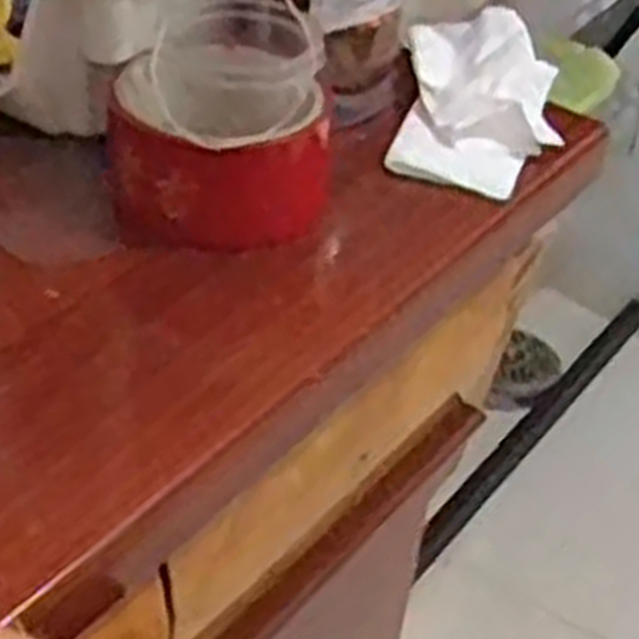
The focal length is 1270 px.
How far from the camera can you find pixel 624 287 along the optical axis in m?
1.848

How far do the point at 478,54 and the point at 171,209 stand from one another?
0.713 ft

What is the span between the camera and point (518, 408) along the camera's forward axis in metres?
1.636

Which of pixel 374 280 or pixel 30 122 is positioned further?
pixel 30 122

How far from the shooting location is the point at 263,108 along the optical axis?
0.505 meters

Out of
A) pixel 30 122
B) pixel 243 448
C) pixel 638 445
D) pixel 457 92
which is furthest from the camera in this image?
pixel 638 445

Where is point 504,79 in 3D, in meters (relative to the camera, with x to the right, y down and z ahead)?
(0.088, -0.114, 0.617)

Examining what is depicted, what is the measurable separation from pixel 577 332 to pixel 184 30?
1.302 m

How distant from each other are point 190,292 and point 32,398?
0.081 meters

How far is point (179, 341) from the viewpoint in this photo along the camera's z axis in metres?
0.470

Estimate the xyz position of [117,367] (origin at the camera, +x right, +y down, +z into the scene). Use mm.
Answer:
(-72, 17, 454)

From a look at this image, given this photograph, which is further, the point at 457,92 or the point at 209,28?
the point at 457,92

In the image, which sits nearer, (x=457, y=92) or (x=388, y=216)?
(x=388, y=216)

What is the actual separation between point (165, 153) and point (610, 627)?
1009 millimetres

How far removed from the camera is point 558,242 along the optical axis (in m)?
1.829

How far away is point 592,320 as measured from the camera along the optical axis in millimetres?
1765

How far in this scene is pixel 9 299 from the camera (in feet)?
1.529

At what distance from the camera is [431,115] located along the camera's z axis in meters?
0.591

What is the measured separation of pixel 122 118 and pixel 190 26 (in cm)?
5.1

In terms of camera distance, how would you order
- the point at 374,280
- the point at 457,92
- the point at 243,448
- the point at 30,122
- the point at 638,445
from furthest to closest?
the point at 638,445 > the point at 457,92 > the point at 30,122 > the point at 374,280 > the point at 243,448

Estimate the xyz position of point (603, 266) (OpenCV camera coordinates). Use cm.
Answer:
(40.9, -7.5, 184.9)

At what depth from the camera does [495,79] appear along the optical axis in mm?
618

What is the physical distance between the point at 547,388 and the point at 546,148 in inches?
45.66
